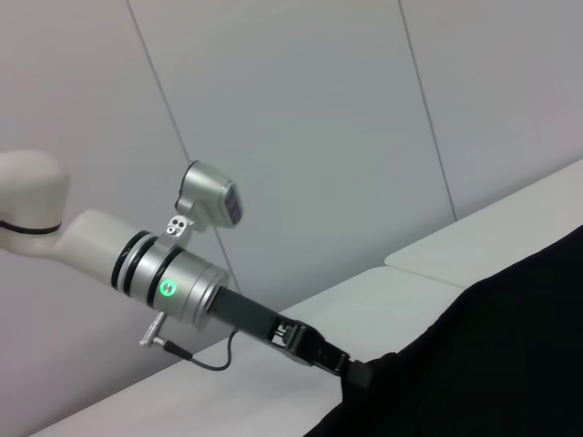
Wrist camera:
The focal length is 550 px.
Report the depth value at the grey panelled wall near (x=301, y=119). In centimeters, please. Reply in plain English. Looking through the camera, the grey panelled wall near (x=301, y=119) is about 81.8 cm away.
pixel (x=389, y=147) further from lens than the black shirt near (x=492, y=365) Yes.
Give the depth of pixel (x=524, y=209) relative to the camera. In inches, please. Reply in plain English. Measured from the camera, pixel (x=524, y=209) is 33.9 in away.
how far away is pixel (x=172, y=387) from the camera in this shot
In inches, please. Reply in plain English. Pixel (x=172, y=387) lies at roughly 26.7 in from the camera.
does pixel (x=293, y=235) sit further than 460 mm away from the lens Yes.
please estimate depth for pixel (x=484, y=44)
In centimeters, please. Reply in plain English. The distance between the lens and pixel (x=484, y=44) is 91.3 cm.
